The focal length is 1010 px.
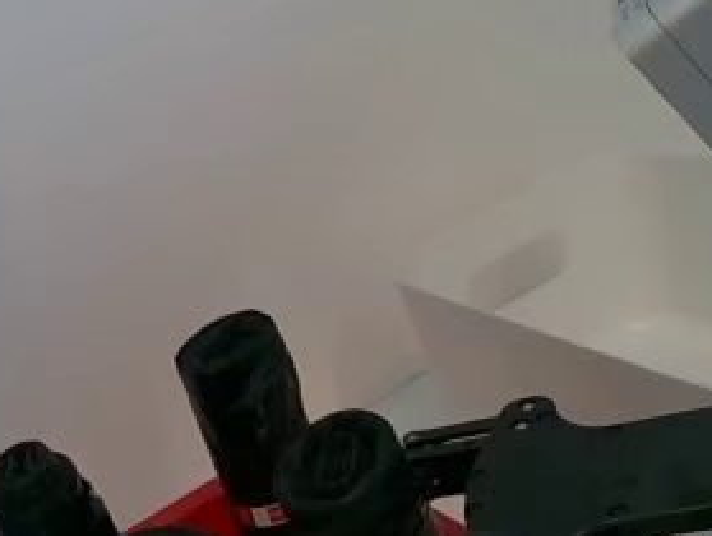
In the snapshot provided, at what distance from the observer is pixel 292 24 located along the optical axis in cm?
56.1

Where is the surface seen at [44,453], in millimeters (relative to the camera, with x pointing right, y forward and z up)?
(-114, 357, -68)

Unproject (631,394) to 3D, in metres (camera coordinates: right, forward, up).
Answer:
(0.109, 0.422, -0.050)

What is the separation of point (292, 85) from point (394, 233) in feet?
0.393

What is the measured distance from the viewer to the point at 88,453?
21.05 inches

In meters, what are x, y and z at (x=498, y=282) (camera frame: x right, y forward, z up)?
(0.081, 0.604, -0.008)

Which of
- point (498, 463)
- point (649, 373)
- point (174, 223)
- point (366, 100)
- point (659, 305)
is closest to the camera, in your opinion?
point (498, 463)

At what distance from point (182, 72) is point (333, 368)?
0.681 ft

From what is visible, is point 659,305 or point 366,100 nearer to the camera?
point 366,100

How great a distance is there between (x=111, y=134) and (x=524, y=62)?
0.288m

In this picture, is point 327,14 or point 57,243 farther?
point 327,14

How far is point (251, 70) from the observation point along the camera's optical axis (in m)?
0.551

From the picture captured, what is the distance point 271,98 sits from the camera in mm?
562

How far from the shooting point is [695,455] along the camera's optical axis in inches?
11.30

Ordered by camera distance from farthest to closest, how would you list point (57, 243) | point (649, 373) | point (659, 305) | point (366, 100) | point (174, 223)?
point (659, 305) → point (366, 100) → point (174, 223) → point (57, 243) → point (649, 373)

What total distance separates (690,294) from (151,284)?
0.323m

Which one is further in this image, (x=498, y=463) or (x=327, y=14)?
(x=327, y=14)

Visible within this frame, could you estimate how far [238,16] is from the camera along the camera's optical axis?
0.540 m

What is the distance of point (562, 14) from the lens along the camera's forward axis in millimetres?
677

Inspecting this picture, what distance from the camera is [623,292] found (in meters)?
0.654

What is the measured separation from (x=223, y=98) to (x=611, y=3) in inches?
11.76

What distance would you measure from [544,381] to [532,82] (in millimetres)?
271

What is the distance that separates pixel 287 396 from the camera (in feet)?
1.323
